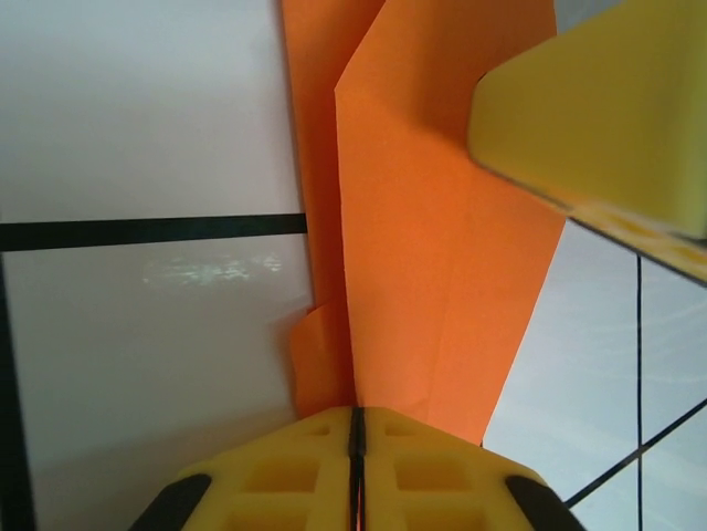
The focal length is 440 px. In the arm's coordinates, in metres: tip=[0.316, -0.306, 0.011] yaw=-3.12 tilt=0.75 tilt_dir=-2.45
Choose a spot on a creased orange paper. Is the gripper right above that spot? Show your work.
Creased orange paper: at (450, 248)
Spot straight below the gripper: (348, 422)
Gap right in the image ≈ 0.030 m
Gap up in the image ≈ 0.039 m
Image right, in the arm's axes = (cos(yaw), sin(yaw)) = (cos(-3.12), sin(-3.12)) = (-1.000, -0.022)
Image up, in the arm's axes = (-sin(yaw), cos(yaw)) = (0.022, -1.000)
Move = gap right × image right + gap up × image up = 0.030 × (-1.000, -0.022) + 0.039 × (0.022, -1.000) = (-0.029, -0.040) m
New position = tip + move = (0.316, -0.306) + (-0.029, -0.040) = (0.287, -0.346) m
Length of the move = √((-0.029)² + (-0.040)²) = 0.049 m
Lined up (within 0.02 m)? 0.049 ≥ 0.02, so no
